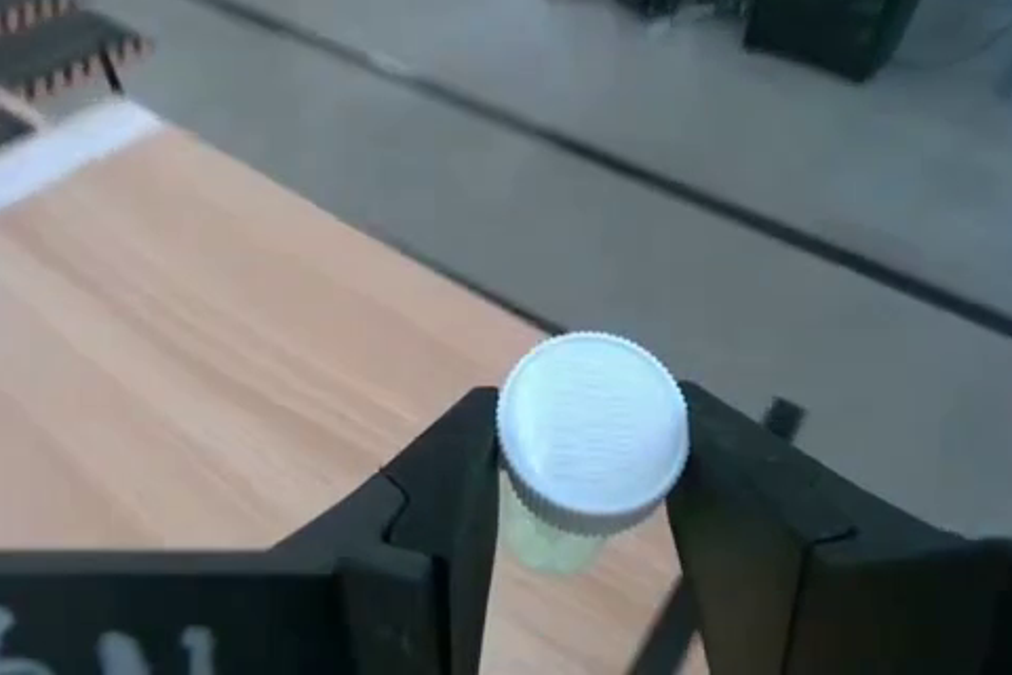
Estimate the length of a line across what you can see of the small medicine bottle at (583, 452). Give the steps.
Real size ≈ 2.4 cm
Endpoints: (500, 452), (688, 452)
Apparent size = 688 − 500 = 188 px
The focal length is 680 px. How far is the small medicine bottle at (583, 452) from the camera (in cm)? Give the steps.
Distance = focal length × real size / apparent size = 680 × 2.4 / 188 = 8.7 cm
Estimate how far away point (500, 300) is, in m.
1.648
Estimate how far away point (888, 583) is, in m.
0.051
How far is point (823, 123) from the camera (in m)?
2.224
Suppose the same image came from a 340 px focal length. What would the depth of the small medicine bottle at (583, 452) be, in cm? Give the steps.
Distance = focal length × real size / apparent size = 340 × 2.4 / 188 = 4.3 cm
